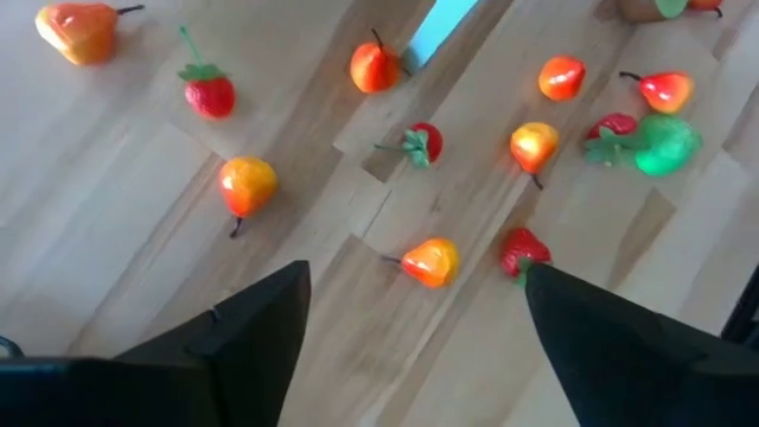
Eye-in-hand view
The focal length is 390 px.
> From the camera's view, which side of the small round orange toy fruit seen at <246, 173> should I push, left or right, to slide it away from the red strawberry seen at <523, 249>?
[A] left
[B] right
B
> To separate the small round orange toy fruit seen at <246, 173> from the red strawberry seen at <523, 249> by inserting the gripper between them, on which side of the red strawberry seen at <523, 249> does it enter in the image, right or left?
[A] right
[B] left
B
